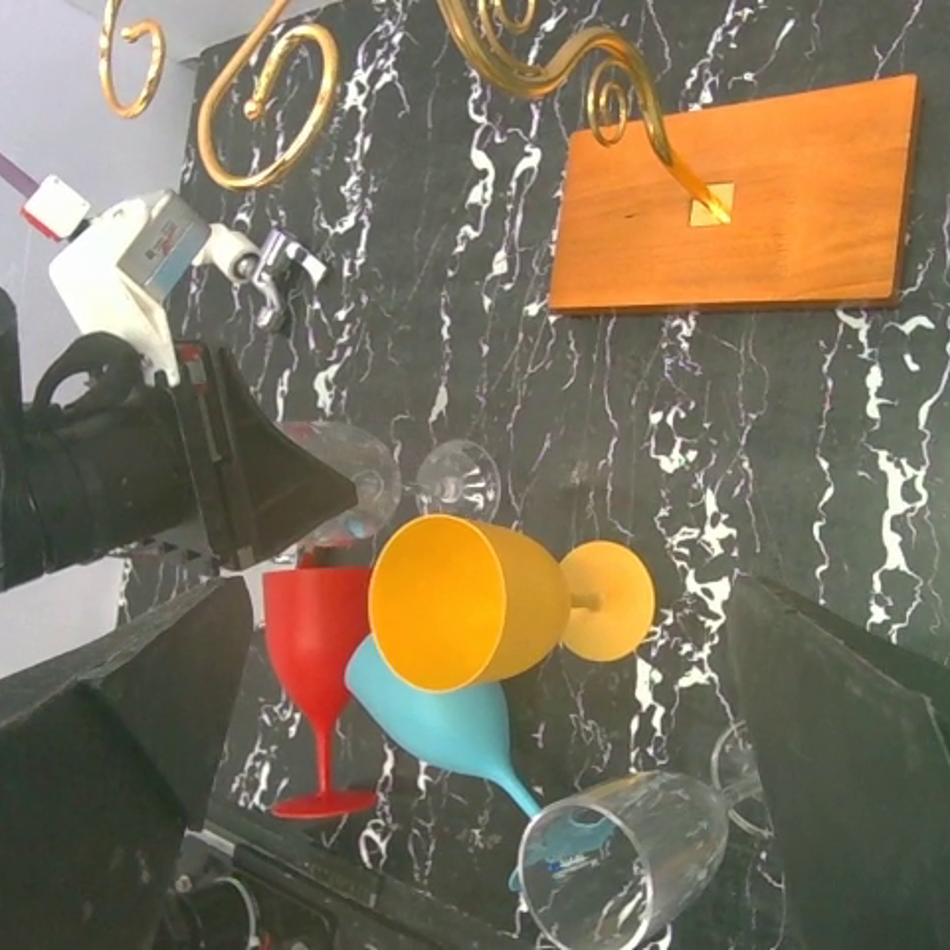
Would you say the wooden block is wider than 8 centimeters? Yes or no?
Yes

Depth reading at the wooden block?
47.2 centimeters

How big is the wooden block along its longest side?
20.9 centimeters

